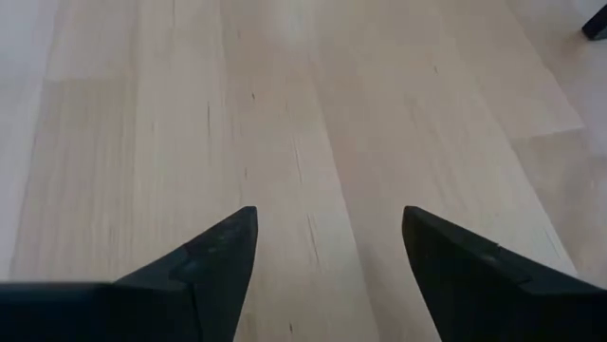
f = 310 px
dist the point at (x=471, y=243) to the point at (x=309, y=49) (inches)	6
camera depth of the point at (x=364, y=60) (inches)	7
the point at (x=471, y=243) distance from viewpoint (inches)	3
the point at (x=183, y=178) distance from viewpoint (inches)	6
the point at (x=384, y=169) observed depth (inches)	6
estimated 3D distance, the point at (x=183, y=178) to the point at (x=242, y=166) (inches)	1
distant one of the point at (x=242, y=166), the point at (x=309, y=49)	point at (x=309, y=49)
distance from camera to the point at (x=253, y=148) (inches)	6
